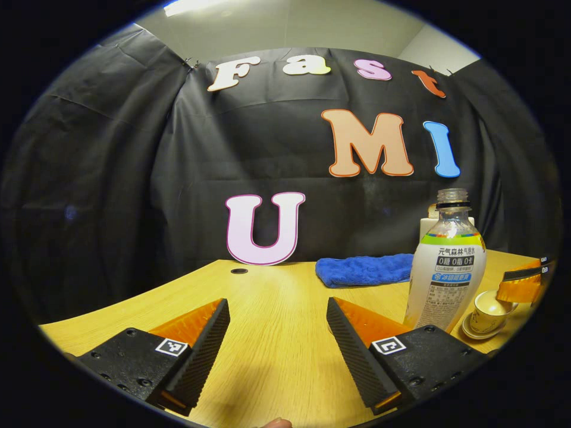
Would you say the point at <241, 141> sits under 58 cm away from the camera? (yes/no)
No

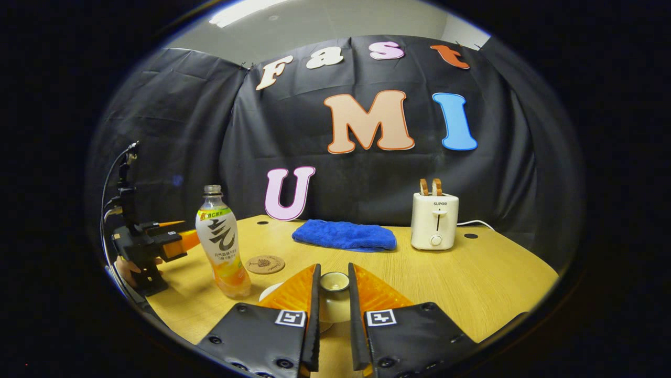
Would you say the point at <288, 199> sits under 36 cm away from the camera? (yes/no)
No

